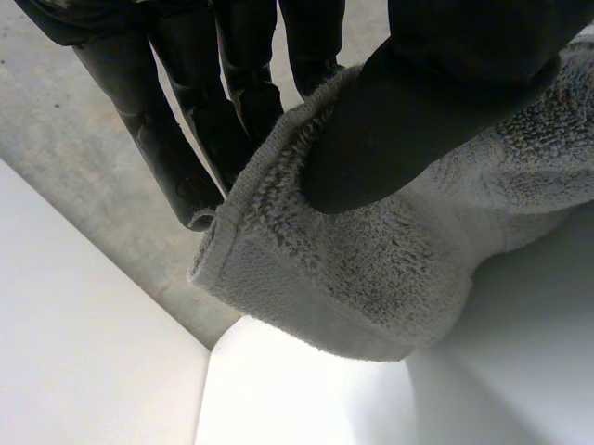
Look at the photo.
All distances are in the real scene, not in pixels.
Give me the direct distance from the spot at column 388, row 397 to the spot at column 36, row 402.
32 centimeters
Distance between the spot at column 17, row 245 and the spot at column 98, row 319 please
14 centimeters
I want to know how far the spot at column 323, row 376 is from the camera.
37 centimeters
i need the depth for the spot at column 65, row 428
34 centimeters
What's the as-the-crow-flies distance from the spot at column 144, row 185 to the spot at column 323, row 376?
44 centimeters
